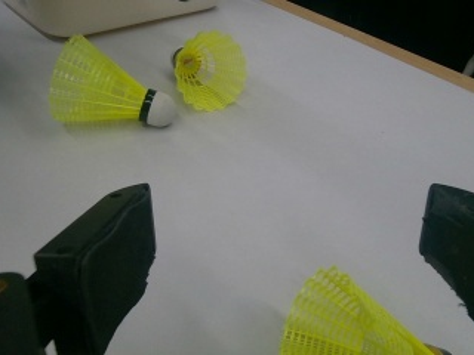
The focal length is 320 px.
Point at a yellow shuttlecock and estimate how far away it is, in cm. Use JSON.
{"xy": [209, 61], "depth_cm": 28.4}
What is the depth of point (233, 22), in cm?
43.1
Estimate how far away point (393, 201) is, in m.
0.23
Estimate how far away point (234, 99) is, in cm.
29.5
